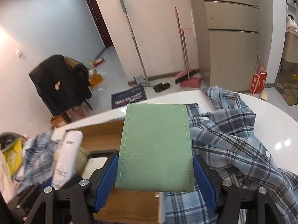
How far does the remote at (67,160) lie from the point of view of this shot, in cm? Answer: Approximately 15.6cm.
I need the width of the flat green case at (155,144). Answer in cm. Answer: Probably around 6.8cm.
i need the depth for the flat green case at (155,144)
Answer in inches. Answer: Roughly 4.9in from the viewpoint.
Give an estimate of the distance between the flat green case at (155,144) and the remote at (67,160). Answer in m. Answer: 0.133m
